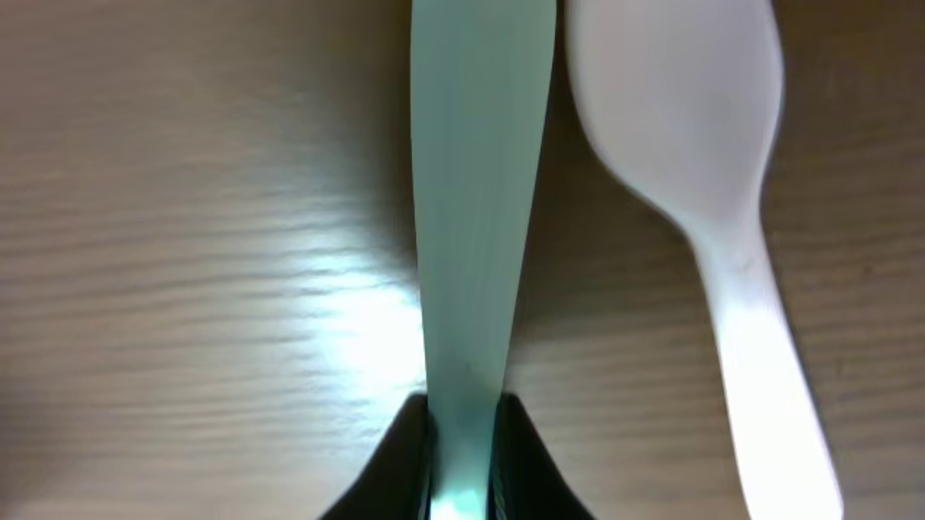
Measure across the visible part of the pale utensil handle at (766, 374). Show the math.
True size ≈ 1.9 cm
Endpoints: (724, 387), (800, 365)
Size in pixels = √((800 - 724)² + (387 - 365)²) = 79 px
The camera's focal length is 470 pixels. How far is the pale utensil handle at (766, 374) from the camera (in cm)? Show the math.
Distance = focal length · true size / size in pixels = 470 · 1.9 / 79 = 11.3 cm
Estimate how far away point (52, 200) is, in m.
0.11
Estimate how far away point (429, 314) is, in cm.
10.9
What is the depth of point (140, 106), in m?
0.10
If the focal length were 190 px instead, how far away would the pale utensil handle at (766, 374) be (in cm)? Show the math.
Distance = focal length · true size / size in pixels = 190 · 1.9 / 79 = 4.6 cm
